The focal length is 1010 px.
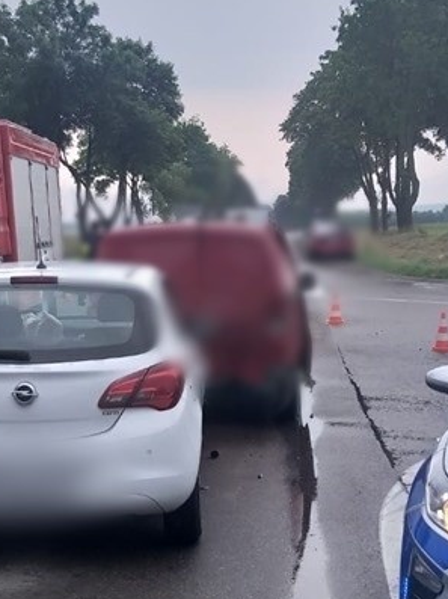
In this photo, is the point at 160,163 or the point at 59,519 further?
the point at 160,163

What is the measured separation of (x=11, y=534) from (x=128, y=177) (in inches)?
198

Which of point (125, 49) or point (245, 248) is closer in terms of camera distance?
point (245, 248)

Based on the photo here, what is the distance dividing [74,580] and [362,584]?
135 cm

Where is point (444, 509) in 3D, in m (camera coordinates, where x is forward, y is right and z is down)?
(3.44, 0.75, 0.72)

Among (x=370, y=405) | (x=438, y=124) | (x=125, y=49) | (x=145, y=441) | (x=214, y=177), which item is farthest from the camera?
(x=125, y=49)

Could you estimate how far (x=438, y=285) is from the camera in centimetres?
2151

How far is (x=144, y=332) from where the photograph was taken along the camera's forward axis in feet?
16.1

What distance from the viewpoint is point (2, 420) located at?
462 centimetres

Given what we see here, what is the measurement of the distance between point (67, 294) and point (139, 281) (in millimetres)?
366

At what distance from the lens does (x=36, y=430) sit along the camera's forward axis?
4.61 meters

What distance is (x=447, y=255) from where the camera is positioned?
62.2ft

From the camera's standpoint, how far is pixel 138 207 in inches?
313

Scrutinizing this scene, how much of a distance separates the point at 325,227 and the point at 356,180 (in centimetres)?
196

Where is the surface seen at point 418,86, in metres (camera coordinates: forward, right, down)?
(12.16, 2.33, -2.54)

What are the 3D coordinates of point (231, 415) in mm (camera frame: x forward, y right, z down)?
(8631, 65, 994)

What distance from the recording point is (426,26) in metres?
12.3

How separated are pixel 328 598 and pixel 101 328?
1.65m

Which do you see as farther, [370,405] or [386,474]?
[370,405]

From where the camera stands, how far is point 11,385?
462 cm

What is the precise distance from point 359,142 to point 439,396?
117 inches

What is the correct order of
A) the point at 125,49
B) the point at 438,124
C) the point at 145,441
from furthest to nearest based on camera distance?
1. the point at 125,49
2. the point at 438,124
3. the point at 145,441

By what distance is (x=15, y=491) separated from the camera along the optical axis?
4.65 metres
